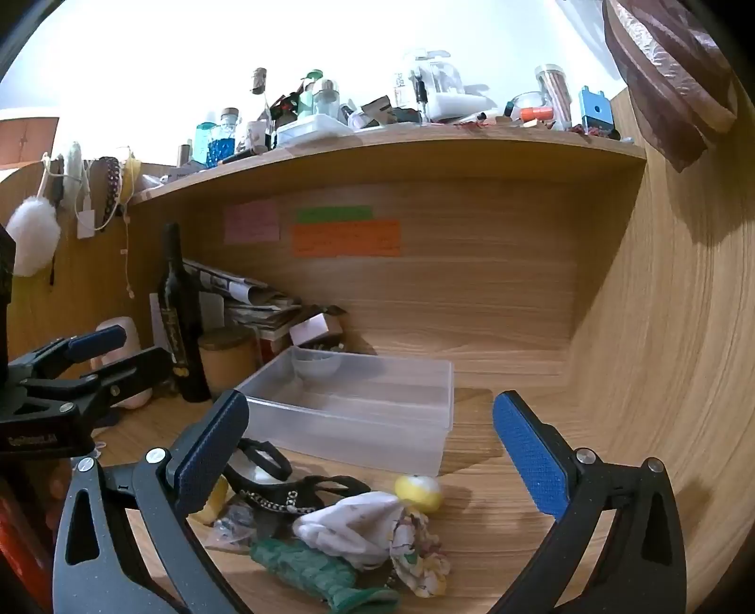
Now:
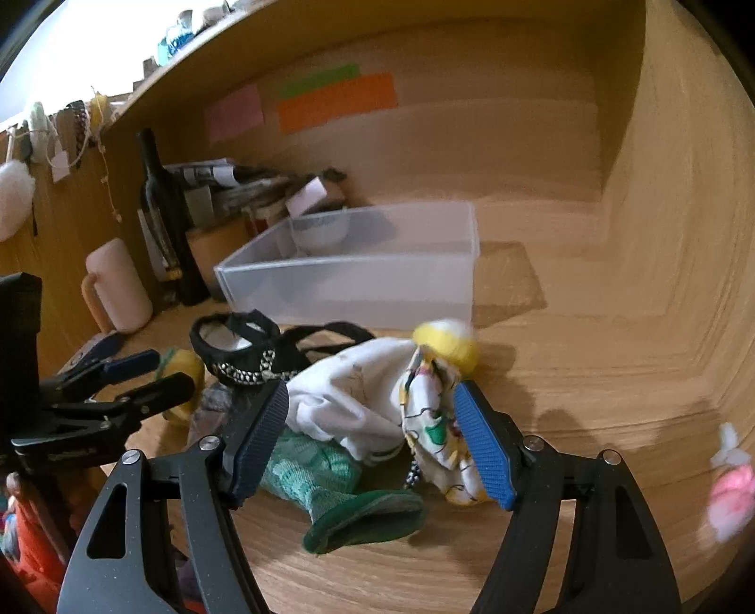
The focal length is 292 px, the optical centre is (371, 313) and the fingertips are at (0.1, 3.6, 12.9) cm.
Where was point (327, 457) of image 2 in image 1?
[335, 566]
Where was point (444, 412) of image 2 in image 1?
[416, 545]
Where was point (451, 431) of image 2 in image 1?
[420, 556]
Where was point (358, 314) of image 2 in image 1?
[346, 450]
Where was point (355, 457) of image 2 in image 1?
[354, 567]
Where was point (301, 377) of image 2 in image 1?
[318, 514]
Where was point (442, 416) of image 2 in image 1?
[415, 548]
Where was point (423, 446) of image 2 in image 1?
[401, 564]
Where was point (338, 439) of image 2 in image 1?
[344, 556]
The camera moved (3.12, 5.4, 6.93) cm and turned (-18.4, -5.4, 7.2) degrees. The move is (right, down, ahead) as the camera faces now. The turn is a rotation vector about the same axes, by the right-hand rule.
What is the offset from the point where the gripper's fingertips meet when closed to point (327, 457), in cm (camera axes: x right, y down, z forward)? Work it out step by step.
Same point in image 1: (335, 566)
Lens distortion: noticeable, but triangulation still works here
With the camera's turn undone = (335, 566) rotated by (18.4, 5.4, -7.2) degrees = (388, 434)
Shift in x = 388 − 327 = 61 px
Pixels from centre = 388 − 371 = 17 px
Depth = (focal length × move right − pixels from centre × move ahead) ÷ shift = (292 × 3.12 − 17 × 6.93) ÷ 61 = (911.04 − 117.81) ÷ 61 = 793.23 ÷ 61 = 13.0 cm
Right of the camera ≈ -2.2 cm
Down from the camera ≈ 7.1 cm
From the fingertips = (right, down, depth) − fingertips = (-2.2, 7.1, 13.0) − (0.1, 3.6, 12.9) = (-2.3, 3.5, 0.1) cm
Between the fingers? no
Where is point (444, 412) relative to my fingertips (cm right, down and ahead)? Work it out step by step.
Same point in image 1: (416, 545)
Lens distortion: too large to triangulate
Depth ≈ 11.7 cm
Right of the camera ≈ 3.1 cm
Down from the camera ≈ 4.2 cm
From the fingertips = (right, down, depth) − fingertips = (3.1, 4.2, 11.7) − (0.1, 3.6, 12.9) = (3.0, 0.6, -1.2) cm
Between the fingers? maybe
